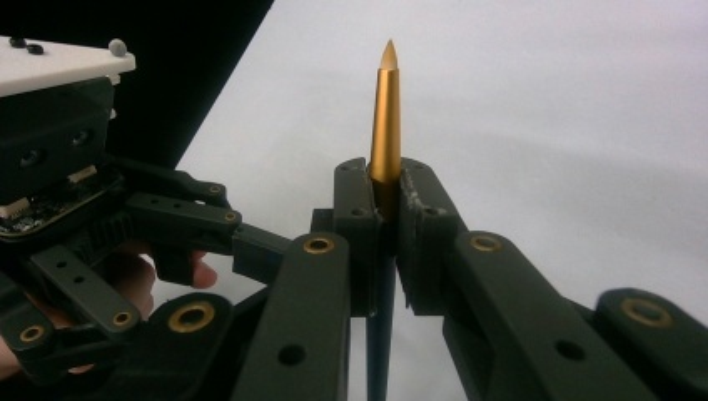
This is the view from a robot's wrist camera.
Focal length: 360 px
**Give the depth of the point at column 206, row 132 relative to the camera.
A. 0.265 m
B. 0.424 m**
B

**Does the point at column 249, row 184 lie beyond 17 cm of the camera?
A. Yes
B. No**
A

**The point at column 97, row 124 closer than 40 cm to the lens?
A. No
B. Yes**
B

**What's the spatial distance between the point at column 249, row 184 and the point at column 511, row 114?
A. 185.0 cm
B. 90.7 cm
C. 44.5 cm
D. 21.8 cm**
D

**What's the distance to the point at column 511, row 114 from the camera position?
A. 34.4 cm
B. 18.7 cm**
B

